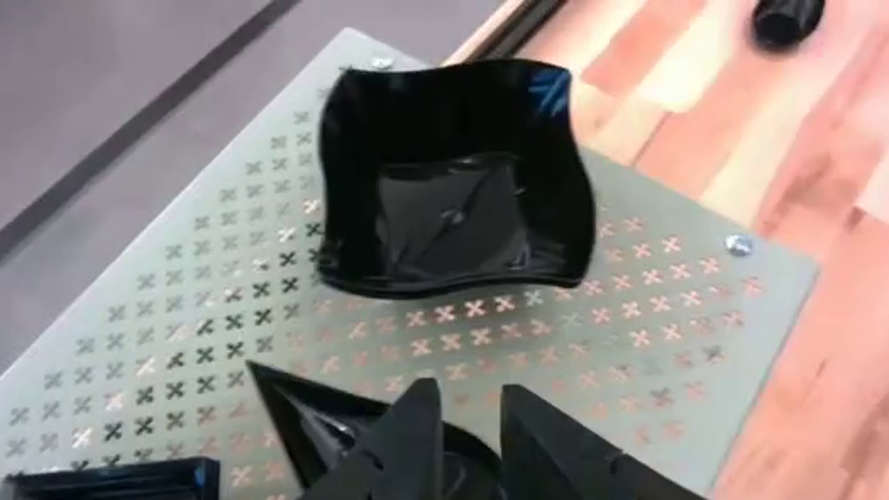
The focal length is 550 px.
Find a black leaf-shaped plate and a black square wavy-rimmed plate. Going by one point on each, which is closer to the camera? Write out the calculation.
Black leaf-shaped plate: at (322, 424), depth ≈ 17.2 cm
Black square wavy-rimmed plate: at (451, 178), depth ≈ 21.9 cm
Comparison: 17.2 < 21.9
Answer: black leaf-shaped plate
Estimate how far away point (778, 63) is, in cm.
43.2
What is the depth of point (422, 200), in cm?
21.6
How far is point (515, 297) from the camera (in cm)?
20.5
